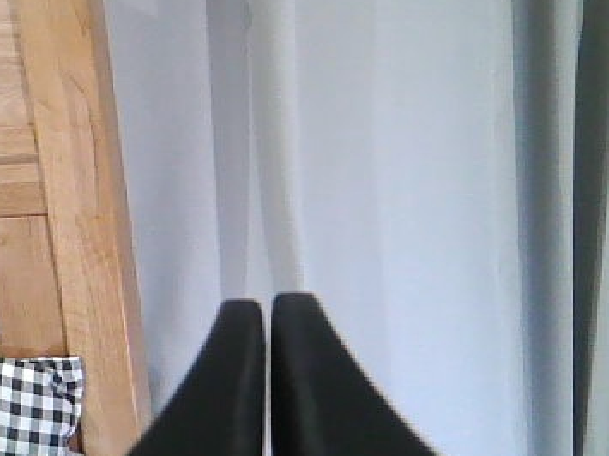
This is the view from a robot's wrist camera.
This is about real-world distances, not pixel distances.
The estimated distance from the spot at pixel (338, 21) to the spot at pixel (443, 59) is 11.2 centimetres.
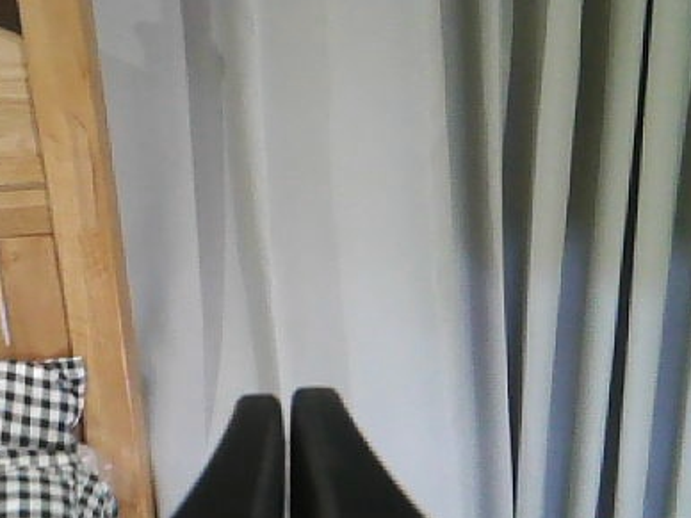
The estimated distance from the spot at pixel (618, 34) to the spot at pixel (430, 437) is 55.8 centimetres.
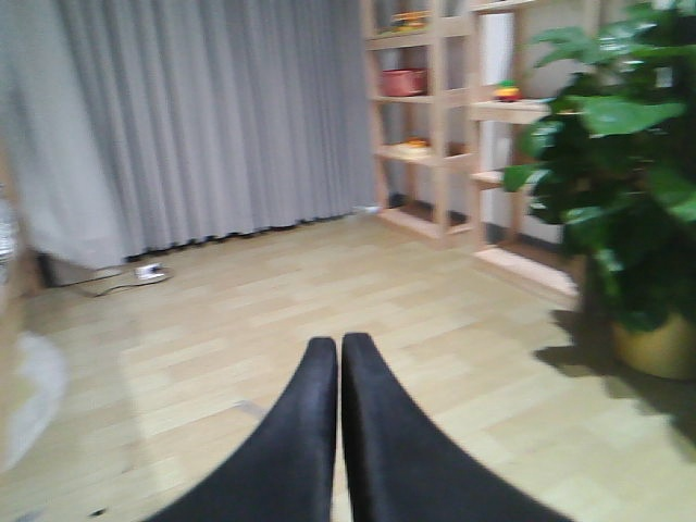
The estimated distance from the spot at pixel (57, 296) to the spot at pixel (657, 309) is 230.9 centimetres.
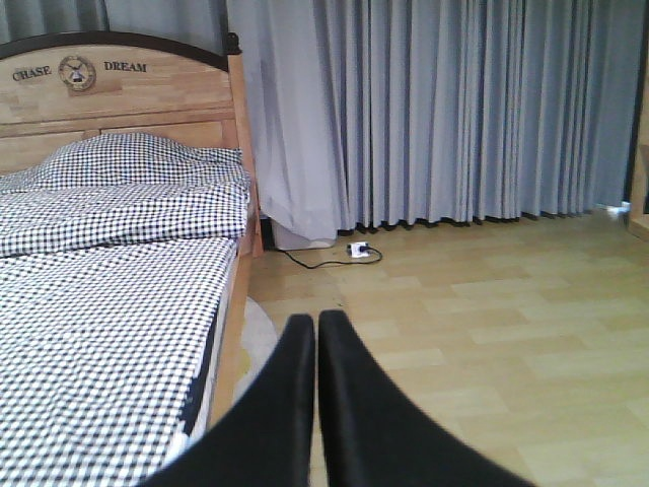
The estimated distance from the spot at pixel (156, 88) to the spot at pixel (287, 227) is 93.4 centimetres.
